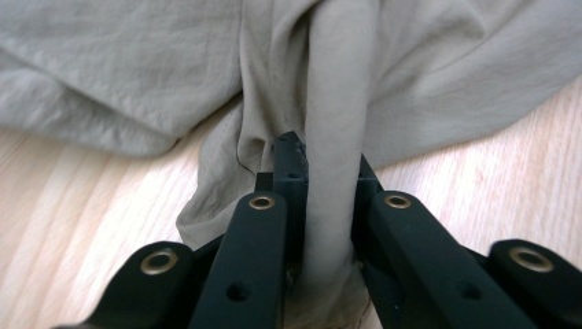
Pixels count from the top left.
distance from camera to the beige cloth at (332, 137): 8 cm
camera-to-pixel (529, 139) distance: 11 cm
pixel (492, 236) camera distance: 11 cm
